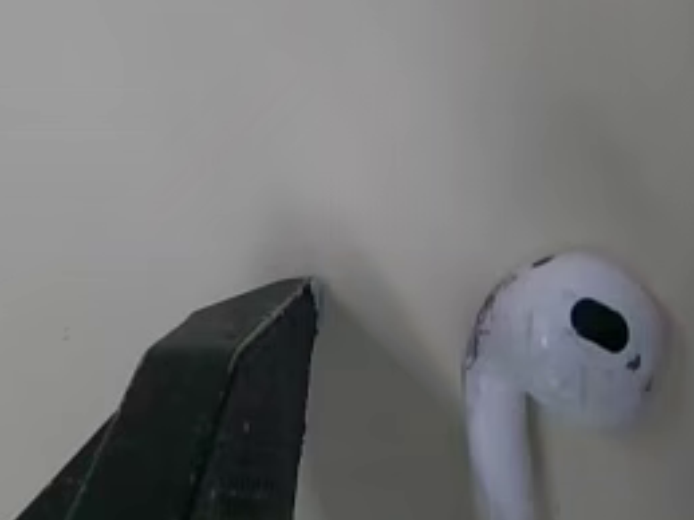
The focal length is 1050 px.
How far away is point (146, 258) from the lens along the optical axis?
0.107m

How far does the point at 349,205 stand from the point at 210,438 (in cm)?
3.6

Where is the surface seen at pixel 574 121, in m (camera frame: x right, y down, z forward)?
(0.022, -0.013, 0.098)

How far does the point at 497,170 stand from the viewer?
10.0 centimetres

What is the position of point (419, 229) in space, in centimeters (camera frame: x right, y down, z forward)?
(0.7, -0.3, 10.2)

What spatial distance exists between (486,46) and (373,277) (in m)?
0.025

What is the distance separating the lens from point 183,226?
10.6 centimetres

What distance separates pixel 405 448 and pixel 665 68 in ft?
0.150

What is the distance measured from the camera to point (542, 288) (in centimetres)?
9.8

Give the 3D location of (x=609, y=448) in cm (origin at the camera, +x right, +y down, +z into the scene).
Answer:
(2.6, 1.9, 10.3)

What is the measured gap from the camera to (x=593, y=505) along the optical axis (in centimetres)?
10.5

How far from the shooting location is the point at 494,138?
0.100m

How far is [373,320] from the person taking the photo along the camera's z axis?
10.5 cm

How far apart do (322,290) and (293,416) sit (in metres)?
0.014

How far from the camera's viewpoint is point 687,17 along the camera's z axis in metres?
0.095

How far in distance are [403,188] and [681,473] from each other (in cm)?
4.0

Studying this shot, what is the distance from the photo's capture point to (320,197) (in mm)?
104
